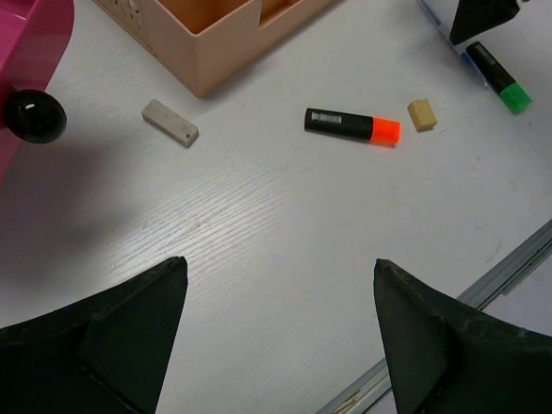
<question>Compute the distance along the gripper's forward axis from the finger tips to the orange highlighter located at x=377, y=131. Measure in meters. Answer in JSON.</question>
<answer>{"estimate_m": 0.251}</answer>
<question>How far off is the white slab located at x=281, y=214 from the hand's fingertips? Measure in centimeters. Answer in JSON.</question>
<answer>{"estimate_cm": 22.1}</answer>
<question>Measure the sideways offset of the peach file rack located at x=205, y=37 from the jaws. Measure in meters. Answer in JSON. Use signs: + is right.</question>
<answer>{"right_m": -0.070}</answer>
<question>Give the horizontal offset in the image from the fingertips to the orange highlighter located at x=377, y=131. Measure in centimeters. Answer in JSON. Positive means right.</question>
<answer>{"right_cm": 9.6}</answer>
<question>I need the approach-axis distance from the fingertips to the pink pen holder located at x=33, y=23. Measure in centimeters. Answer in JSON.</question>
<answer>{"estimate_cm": 13.1}</answer>
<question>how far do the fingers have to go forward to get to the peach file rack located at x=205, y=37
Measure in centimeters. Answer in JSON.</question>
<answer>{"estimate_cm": 24.0}</answer>
